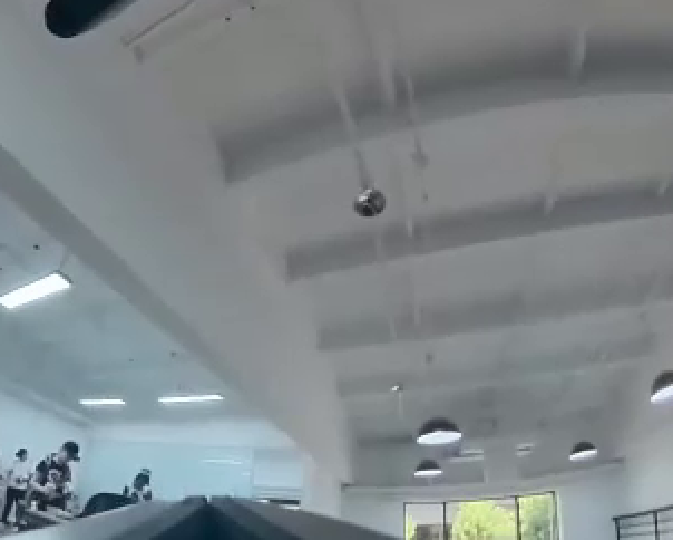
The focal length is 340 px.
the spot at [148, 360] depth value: 530 centimetres.
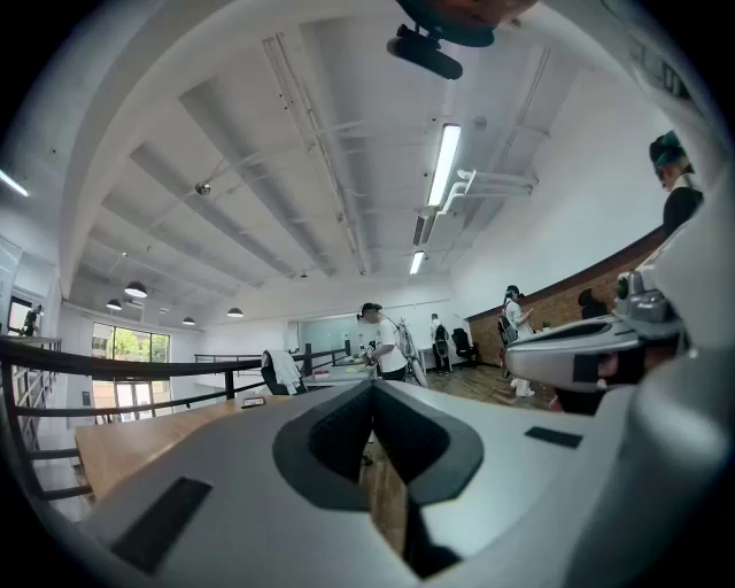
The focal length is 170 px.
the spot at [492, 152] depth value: 171 centimetres.
